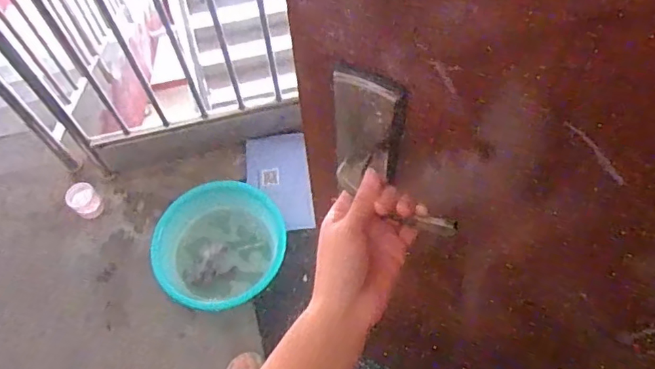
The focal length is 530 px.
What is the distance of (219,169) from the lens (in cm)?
181.9

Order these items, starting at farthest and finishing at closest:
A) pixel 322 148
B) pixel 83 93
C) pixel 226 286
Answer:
pixel 83 93 > pixel 226 286 > pixel 322 148

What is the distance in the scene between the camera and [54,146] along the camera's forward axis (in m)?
1.80

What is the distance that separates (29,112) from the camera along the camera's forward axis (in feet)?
5.14

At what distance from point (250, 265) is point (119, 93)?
1235mm

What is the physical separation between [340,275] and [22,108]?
145.8 cm

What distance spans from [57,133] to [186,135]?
445 millimetres

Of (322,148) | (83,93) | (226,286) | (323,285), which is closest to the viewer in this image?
(323,285)

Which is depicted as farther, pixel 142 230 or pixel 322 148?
pixel 142 230

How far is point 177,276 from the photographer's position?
1.58 meters

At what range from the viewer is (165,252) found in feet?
5.10

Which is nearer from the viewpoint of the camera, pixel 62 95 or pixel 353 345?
pixel 353 345

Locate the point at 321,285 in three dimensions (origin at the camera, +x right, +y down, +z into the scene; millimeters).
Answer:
(-5, 81, 421)

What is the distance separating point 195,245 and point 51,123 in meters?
0.62

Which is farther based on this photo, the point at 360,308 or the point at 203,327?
the point at 203,327

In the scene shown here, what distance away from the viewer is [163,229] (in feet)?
5.07

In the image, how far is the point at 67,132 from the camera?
5.883 feet

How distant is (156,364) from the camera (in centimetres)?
155.8

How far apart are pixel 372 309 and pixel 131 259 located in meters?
1.34

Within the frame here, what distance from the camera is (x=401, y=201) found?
0.44 meters

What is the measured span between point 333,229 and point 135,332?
1324 mm

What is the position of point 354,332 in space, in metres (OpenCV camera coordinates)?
(0.021, 0.118, 0.424)

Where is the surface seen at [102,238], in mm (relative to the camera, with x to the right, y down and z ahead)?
(-725, 173, 1700)
